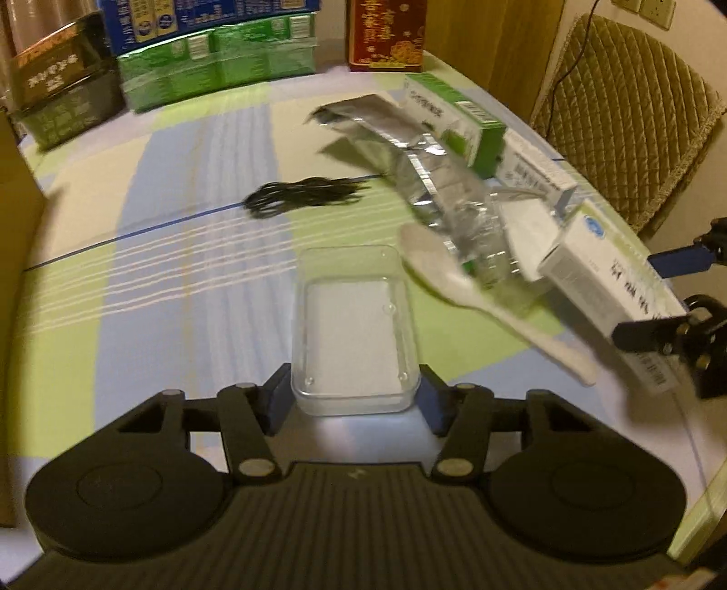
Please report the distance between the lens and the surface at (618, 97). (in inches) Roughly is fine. approximately 19 in
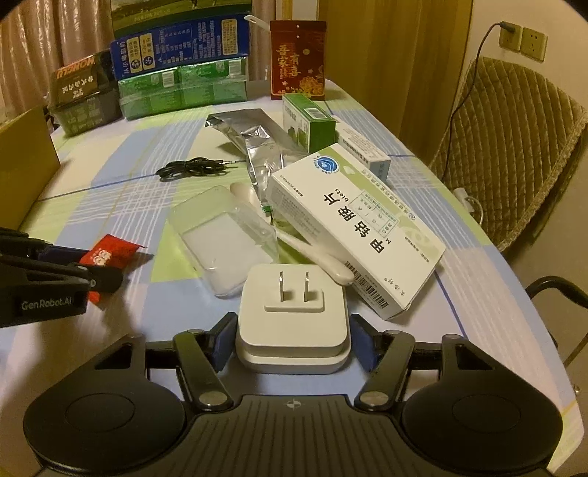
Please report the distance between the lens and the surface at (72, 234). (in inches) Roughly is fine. approximately 9 in
